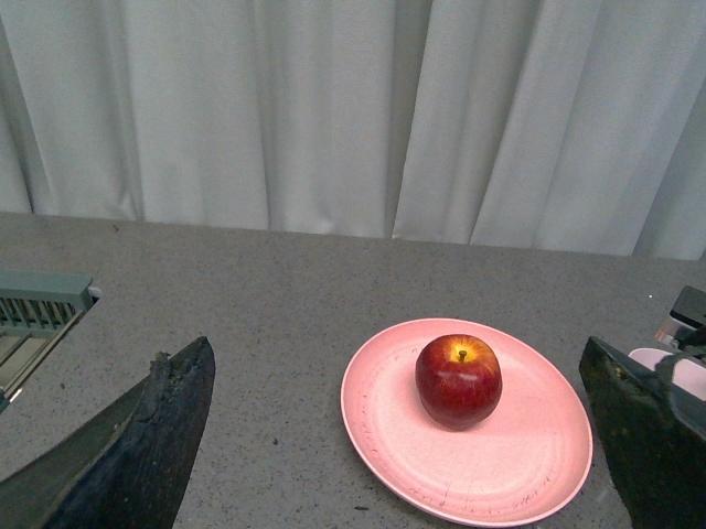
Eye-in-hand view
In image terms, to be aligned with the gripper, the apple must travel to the left.
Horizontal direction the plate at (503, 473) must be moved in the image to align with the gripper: left.
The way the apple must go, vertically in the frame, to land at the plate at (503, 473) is down.
